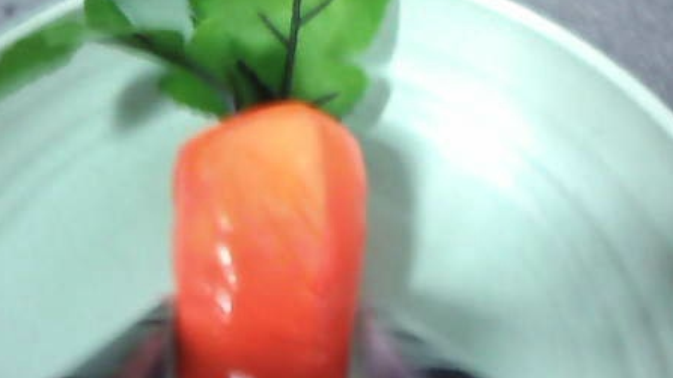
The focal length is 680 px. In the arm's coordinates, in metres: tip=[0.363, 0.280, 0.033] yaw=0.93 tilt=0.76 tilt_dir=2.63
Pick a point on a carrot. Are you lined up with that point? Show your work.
Carrot: at (265, 262)
Spot straight below the gripper: (268, 315)
Error right in the image ≈ 0.001 m
Error up in the image ≈ 0.005 m
Image right, in the arm's axes = (cos(yaw), sin(yaw)) = (cos(0.93), sin(0.93)) = (0.598, 0.802)
Image up, in the arm's axes = (-sin(yaw), cos(yaw)) = (-0.802, 0.598)
Move = error right × image right + error up × image up = 0.001 × (0.598, 0.802) + 0.005 × (-0.802, 0.598) = (-0.003, 0.004) m
Target = tip + move = (0.363, 0.280) + (-0.003, 0.004) = (0.360, 0.284) m
Length of the move = √((-0.003)² + 0.004²) = 0.005 m
Lined up (within 0.02 m)? 0.005 < 0.02, so yes
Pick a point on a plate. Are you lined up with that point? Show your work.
Plate: at (529, 204)
Spot straight below the gripper: (268, 315)
Error right in the image ≈ 0.056 m
Error up in the image ≈ 0.027 m
Image right, in the arm's axes = (cos(yaw), sin(yaw)) = (cos(0.93), sin(0.93)) = (0.598, 0.802)
Image up, in the arm's axes = (-sin(yaw), cos(yaw)) = (-0.802, 0.598)
Move = error right × image right + error up × image up = 0.056 × (0.598, 0.802) + 0.027 × (-0.802, 0.598) = (0.012, 0.061) m
Target = tip + move = (0.363, 0.280) + (0.012, 0.061) = (0.375, 0.341) m
Length of the move = √(0.012² + 0.061²) = 0.062 m
Lined up (within 0.02 m)? 0.062 ≥ 0.02, so no
